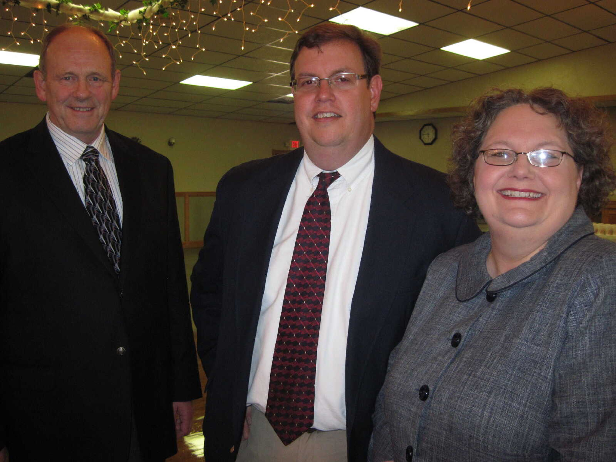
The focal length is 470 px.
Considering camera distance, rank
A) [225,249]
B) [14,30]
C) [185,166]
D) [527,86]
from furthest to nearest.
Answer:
[185,166]
[527,86]
[14,30]
[225,249]

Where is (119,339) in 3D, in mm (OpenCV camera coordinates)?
(-646, 369, 1597)

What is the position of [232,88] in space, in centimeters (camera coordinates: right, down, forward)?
(-155, -291, 955)

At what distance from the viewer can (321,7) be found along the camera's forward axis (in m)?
5.23

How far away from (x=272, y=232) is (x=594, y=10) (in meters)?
6.19

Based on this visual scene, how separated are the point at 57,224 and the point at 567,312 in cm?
148

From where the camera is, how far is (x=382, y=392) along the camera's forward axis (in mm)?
1418

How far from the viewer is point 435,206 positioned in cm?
155

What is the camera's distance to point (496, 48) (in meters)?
7.39

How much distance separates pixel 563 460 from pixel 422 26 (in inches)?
239

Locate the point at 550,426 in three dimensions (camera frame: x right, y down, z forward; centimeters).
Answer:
(52, 42, 101)

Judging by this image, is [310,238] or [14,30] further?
[14,30]

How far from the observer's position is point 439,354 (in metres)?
1.22

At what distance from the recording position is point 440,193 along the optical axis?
1.58m

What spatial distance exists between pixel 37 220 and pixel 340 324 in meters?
1.02

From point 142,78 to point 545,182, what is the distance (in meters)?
8.37

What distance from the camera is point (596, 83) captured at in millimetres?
7945

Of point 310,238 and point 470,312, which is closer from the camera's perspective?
point 470,312

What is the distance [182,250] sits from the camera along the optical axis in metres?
1.96

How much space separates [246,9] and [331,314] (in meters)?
4.59

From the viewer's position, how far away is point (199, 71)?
806 cm

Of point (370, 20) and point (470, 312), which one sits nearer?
point (470, 312)

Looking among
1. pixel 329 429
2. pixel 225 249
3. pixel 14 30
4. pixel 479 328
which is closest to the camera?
pixel 479 328
